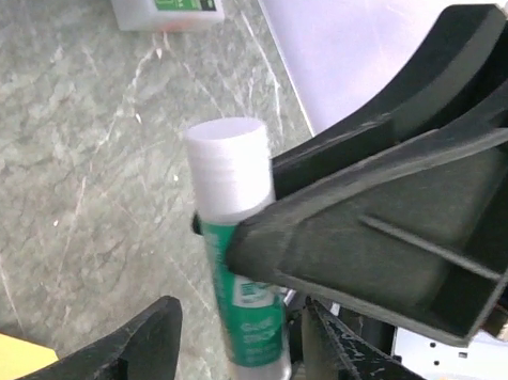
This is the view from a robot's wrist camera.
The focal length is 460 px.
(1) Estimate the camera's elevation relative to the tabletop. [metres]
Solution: about 0.351 m
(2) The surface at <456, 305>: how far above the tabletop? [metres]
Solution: about 0.310 m
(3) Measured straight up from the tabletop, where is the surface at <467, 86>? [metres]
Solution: about 0.314 m
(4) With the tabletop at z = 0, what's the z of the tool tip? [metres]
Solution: about 0.252 m
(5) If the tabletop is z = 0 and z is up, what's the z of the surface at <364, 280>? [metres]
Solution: about 0.293 m
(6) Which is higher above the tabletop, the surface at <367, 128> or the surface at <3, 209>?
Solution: the surface at <367, 128>
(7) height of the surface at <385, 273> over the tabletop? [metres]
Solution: about 0.297 m
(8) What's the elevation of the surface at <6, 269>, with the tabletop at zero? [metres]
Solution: about 0.000 m
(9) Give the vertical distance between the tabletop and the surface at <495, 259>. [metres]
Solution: about 0.321 m
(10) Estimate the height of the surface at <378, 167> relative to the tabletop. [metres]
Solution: about 0.303 m
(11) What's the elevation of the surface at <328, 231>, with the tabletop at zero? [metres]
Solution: about 0.291 m
